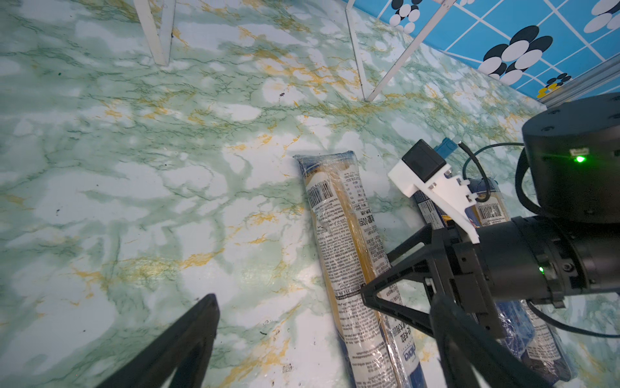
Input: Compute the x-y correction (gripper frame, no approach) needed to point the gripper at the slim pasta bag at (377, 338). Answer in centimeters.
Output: It's 5.4 centimeters right and 13.5 centimeters down in the gripper's frame.
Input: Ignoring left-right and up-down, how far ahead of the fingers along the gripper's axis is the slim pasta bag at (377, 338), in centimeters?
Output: Estimated 6.1 centimeters.
